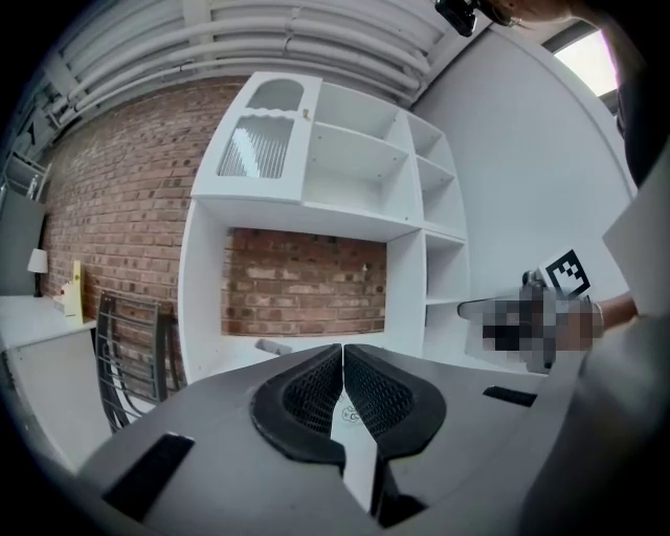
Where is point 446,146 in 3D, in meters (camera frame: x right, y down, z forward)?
(0.579, -0.657, 0.643)

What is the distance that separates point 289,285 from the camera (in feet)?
2.202

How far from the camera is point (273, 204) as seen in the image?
384 mm

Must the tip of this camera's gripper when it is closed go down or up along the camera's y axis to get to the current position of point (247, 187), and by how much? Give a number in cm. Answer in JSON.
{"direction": "up", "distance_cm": 25.2}

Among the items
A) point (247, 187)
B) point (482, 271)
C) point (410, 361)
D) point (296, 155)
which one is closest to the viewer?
point (410, 361)

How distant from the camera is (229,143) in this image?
33.7 cm

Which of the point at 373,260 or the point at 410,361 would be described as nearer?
the point at 410,361

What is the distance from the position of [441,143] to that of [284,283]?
1.115 metres

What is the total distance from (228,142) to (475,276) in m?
1.103

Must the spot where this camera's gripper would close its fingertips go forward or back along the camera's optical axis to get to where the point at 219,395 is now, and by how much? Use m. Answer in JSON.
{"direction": "back", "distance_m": 0.067}

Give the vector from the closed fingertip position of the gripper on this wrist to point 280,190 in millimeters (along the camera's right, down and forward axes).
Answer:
(-160, -247, 256)

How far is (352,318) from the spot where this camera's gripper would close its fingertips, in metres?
0.669

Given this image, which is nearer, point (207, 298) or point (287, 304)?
point (207, 298)

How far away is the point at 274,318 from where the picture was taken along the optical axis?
2.103 ft

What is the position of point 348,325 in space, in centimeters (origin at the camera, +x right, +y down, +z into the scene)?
(3.8, 28.4, 73.8)

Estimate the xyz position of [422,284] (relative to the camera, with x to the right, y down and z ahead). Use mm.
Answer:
(279, 61, 502)

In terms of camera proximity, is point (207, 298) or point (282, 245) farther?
point (282, 245)

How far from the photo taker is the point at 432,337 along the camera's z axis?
2.307 feet

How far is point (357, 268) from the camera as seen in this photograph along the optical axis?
0.772 meters

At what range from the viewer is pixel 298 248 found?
2.277 ft

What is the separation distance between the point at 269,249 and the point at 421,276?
24.12 inches

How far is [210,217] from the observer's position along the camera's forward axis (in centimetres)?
40.5

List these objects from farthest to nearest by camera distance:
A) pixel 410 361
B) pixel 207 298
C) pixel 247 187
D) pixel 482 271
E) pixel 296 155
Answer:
1. pixel 482 271
2. pixel 207 298
3. pixel 296 155
4. pixel 247 187
5. pixel 410 361

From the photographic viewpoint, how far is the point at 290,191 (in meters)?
0.373

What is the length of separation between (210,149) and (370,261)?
0.773 meters

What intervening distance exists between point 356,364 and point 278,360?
0.152ft

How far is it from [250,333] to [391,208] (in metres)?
0.826
